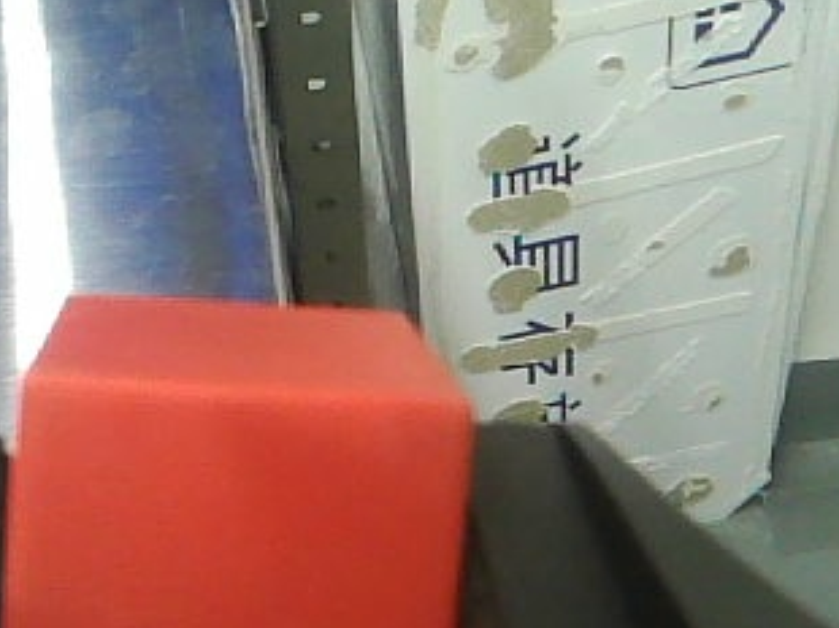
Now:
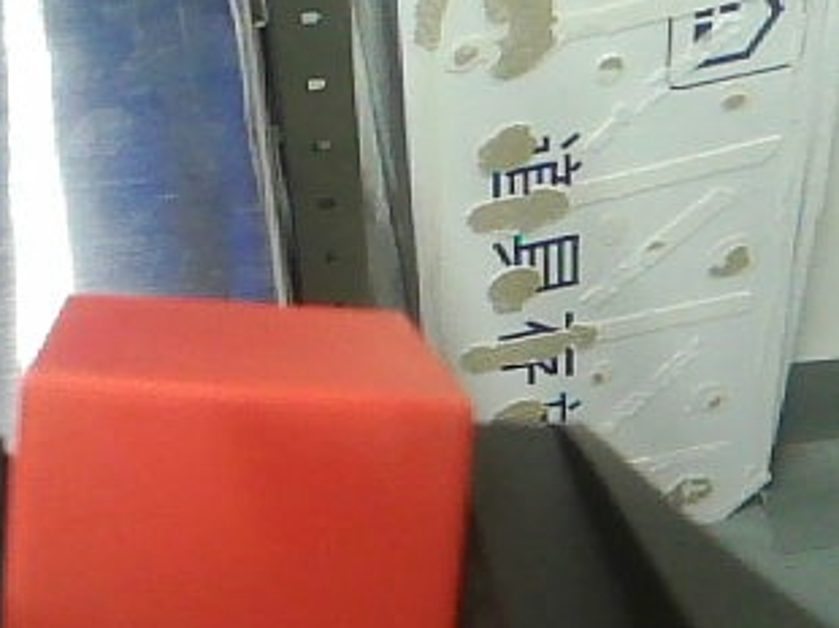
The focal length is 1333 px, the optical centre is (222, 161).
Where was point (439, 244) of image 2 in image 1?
[439, 245]
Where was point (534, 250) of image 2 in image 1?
[534, 250]
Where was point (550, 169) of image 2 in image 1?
[551, 169]
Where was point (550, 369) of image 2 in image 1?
[550, 369]
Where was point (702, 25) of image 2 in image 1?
[703, 25]
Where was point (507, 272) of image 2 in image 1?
[507, 272]
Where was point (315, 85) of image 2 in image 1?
[315, 85]
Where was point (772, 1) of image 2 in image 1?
[773, 1]
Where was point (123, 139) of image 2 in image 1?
[122, 140]
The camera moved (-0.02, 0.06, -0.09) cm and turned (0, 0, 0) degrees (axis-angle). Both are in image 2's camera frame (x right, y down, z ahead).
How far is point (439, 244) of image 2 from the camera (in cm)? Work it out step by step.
In image 1: (439, 245)
Lens distortion: small
With the camera's turn undone = (439, 245) rotated by (0, 0, 0) degrees = (439, 245)
Parallax in y = 245 − 244 = 1 px, too small to triangulate
Estimated depth ≈ 98.8 cm
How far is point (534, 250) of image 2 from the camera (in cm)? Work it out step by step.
In image 1: (534, 250)
Lens distortion: small
With the camera's turn undone = (534, 250) rotated by (0, 0, 0) degrees = (534, 250)
Parallax in x = 534 − 534 = 0 px, too small to triangulate
Estimated depth ≈ 100.3 cm
